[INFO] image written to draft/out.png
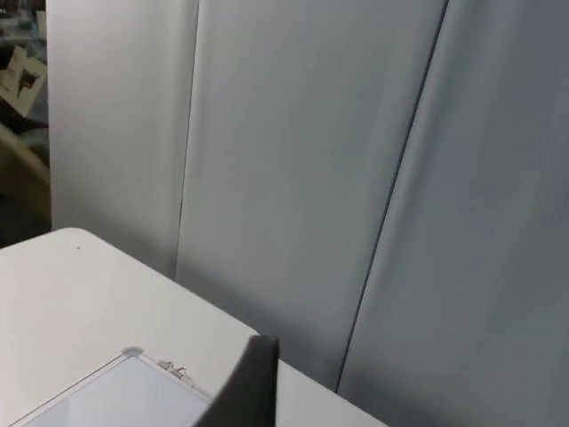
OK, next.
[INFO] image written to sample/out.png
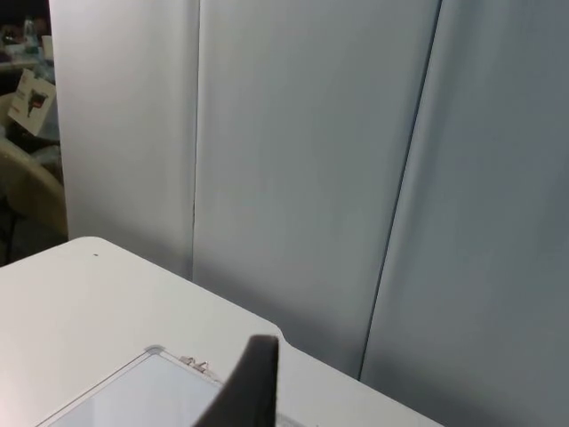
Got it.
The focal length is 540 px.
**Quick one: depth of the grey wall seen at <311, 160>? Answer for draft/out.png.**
80.7 cm

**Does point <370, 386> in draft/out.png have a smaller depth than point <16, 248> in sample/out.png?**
yes

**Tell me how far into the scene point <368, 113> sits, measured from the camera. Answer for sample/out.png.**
74.0 cm

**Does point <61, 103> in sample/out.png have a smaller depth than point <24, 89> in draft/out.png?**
yes

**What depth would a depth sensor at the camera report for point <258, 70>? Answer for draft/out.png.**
81.6 cm

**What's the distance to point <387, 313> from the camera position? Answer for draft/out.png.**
80.8 cm

